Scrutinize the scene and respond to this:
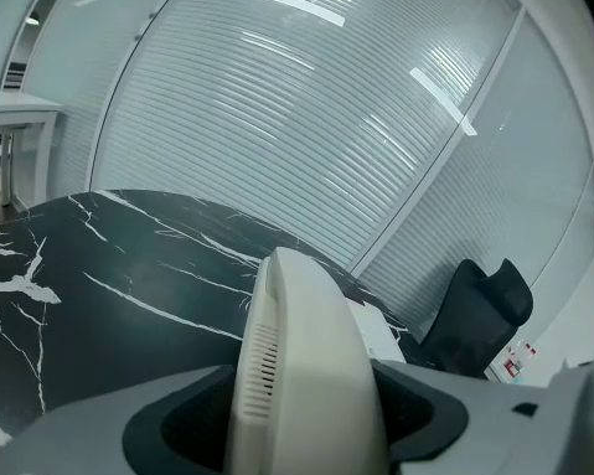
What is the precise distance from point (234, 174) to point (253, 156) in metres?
0.08

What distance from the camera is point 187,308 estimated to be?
0.16 m

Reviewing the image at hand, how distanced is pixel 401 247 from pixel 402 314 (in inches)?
13.03

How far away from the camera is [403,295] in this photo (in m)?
0.69

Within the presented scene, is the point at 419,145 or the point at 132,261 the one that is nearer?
the point at 132,261

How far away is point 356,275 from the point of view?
628 mm

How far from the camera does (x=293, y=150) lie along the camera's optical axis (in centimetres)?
53.3

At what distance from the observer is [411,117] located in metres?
0.49

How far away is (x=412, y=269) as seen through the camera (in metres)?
0.65

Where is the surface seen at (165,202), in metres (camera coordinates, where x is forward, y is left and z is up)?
(0.312, 0.246, 0.072)

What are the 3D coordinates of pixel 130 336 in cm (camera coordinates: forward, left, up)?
(10.2, 13.0, -7.2)

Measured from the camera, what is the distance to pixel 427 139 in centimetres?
50.7

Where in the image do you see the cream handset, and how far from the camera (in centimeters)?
(305, 407), 5.7 centimeters

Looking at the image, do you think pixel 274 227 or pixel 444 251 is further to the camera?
pixel 444 251

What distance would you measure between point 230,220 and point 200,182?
10.21 inches

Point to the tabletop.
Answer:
[32, 283]

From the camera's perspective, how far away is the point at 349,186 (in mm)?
564

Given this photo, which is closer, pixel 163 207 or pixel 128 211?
pixel 128 211

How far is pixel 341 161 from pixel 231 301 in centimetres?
49.9
